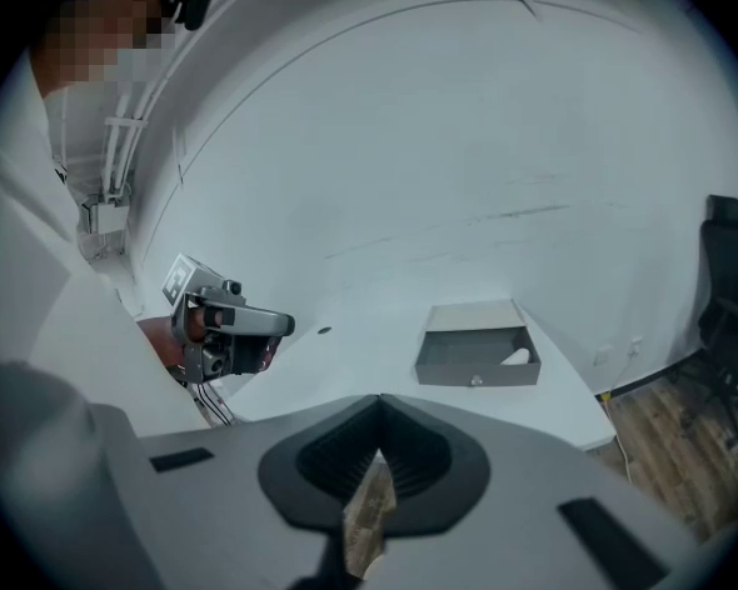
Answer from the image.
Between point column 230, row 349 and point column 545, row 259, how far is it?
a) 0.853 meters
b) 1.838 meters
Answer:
a
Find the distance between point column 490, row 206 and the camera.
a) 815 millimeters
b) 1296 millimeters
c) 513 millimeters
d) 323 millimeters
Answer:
c
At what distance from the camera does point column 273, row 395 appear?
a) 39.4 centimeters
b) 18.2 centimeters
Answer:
a
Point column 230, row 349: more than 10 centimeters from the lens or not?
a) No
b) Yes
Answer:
b
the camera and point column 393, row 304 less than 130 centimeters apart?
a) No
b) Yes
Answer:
b
